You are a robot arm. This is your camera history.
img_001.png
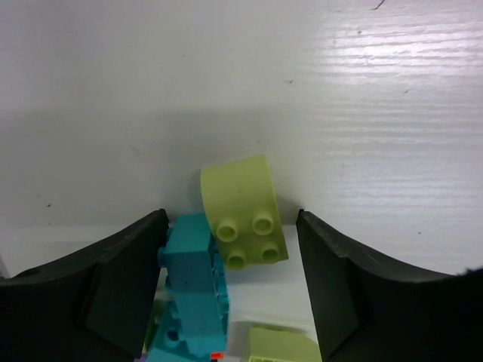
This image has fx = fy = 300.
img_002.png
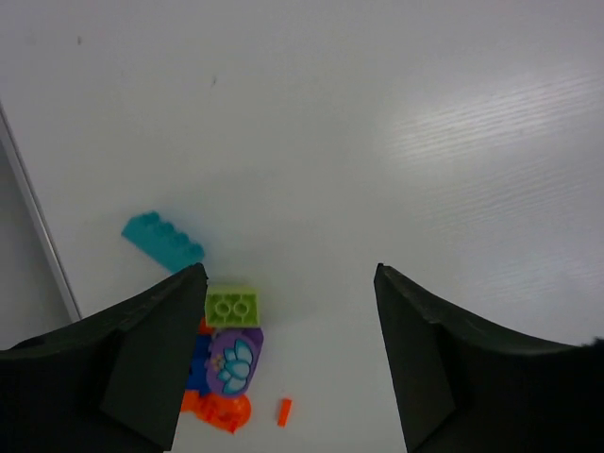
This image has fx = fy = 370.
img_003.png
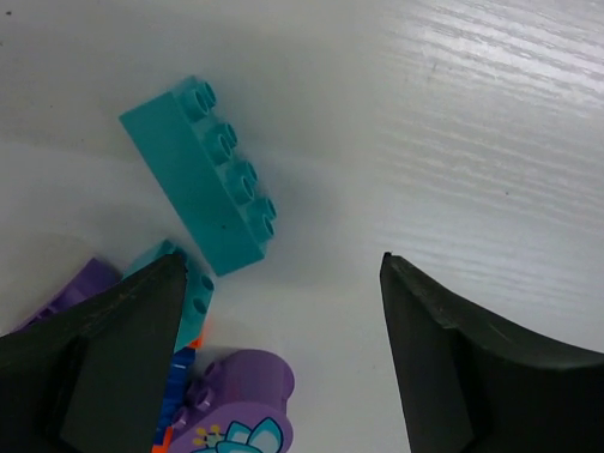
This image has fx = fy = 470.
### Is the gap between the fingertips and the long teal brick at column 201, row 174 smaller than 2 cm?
nope

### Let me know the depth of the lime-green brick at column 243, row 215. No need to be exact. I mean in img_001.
12 cm

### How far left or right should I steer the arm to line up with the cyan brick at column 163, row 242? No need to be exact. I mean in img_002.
left by 11 cm

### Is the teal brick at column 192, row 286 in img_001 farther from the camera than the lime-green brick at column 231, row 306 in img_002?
nope

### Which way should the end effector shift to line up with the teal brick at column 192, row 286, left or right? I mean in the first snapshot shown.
left

